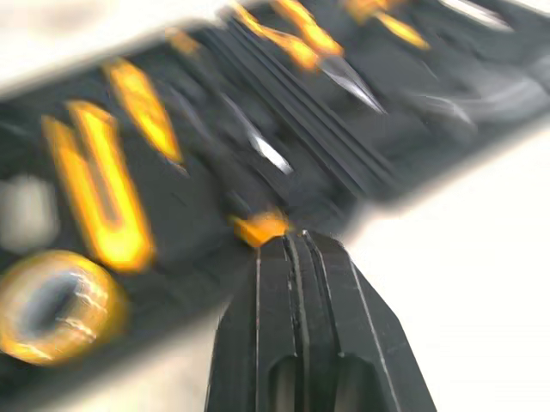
Along the viewing direction, how far away is the point at column 276, row 97? (Unit: inches)
~8.5 in
Q: distance between the point at column 437, row 66 and the point at column 157, row 93? (Unit: inches)
~7.4 in
Quick one: depth of the point at column 437, row 66? (Unit: inches)
~8.7 in
Tell me the distance between the point at column 264, row 107 and the point at column 276, row 97. (Unit: inches)
~0.5 in
In this photo, does the point at column 64, row 104 lie less than 4.5 in from the point the shot was taken from?
nope
Find the distance between the point at column 294, row 60 and the camera. (Unit: inches)
~9.3 in
What distance separates the point at column 157, row 93 from the camera? (Unit: inches)
~9.1 in
